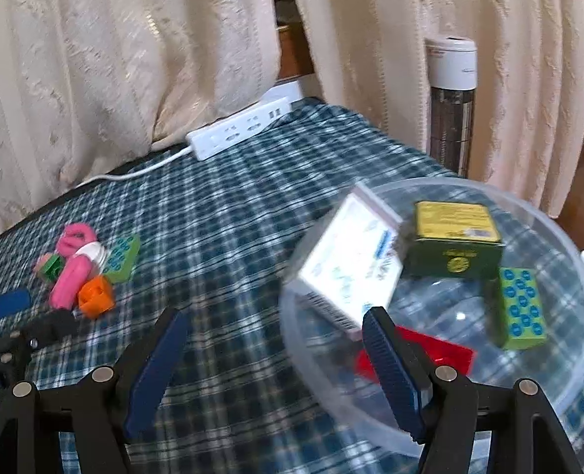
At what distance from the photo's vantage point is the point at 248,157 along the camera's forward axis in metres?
0.432

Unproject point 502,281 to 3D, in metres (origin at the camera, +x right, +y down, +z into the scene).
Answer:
(0.150, 0.032, 0.180)

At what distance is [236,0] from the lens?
32.8 cm

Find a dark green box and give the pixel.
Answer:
[454,239]

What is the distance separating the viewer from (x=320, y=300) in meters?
0.181

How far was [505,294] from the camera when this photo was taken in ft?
0.567

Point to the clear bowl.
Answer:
(574, 359)

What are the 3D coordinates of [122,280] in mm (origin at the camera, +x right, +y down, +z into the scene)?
(-173, 46, 281)

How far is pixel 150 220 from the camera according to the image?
361 millimetres

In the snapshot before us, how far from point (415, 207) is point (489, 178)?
0.741 m

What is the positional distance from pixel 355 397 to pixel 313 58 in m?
0.539

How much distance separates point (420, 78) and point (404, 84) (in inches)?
1.28

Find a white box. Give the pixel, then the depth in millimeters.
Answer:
[349, 264], 196 millimeters

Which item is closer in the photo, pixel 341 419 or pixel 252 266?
pixel 341 419

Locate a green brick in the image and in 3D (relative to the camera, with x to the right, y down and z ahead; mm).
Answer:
(521,314), at (153, 52, 158)

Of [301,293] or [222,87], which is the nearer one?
[301,293]

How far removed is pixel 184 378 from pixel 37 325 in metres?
0.109

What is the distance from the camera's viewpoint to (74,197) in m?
0.498

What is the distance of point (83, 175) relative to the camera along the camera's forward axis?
0.509 metres

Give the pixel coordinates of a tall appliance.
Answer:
(452, 104)

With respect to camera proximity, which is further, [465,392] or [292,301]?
[292,301]

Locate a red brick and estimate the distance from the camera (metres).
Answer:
(439, 351), 0.153 metres

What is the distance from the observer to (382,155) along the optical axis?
14.24 inches
